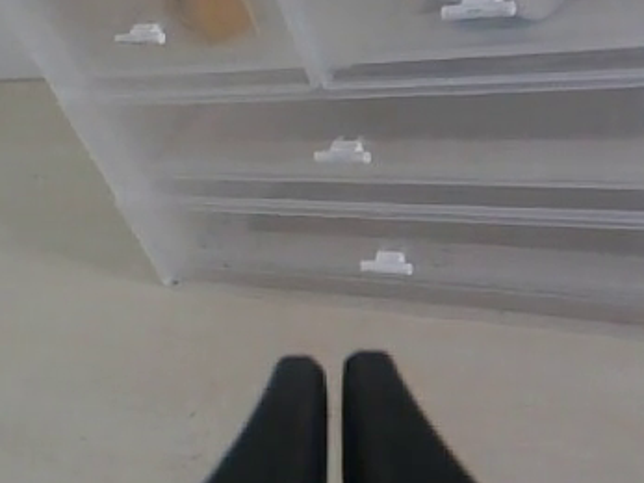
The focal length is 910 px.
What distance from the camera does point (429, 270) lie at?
477mm

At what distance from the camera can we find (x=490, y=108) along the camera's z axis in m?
0.384

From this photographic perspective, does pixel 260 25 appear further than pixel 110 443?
No

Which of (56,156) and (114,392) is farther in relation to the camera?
(56,156)

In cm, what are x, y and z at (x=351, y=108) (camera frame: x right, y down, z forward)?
(1.4, -6.2, 42.1)

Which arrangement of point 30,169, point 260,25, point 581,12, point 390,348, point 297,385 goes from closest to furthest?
point 297,385
point 581,12
point 260,25
point 390,348
point 30,169

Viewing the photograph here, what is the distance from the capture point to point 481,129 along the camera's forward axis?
394mm

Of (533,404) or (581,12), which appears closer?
(581,12)

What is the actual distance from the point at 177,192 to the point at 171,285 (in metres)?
0.086

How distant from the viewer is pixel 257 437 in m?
0.095

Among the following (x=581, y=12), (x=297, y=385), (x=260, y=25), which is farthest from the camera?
(x=260, y=25)

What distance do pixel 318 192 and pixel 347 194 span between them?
0.018 m

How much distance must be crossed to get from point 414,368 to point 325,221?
0.089 m

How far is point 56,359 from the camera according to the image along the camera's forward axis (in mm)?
577

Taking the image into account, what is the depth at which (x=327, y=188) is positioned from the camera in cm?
46.3

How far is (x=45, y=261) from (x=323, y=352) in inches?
10.36

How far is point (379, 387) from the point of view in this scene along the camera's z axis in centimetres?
10.6

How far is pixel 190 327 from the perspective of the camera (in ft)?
1.819

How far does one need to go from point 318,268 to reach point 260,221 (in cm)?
4.2

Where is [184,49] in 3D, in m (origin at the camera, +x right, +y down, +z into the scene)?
(-0.067, -0.094, 0.444)

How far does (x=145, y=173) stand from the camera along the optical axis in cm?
52.8

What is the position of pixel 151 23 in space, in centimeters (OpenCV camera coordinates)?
(-8.3, -10.6, 44.1)

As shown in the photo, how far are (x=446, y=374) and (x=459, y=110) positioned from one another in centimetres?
13.9
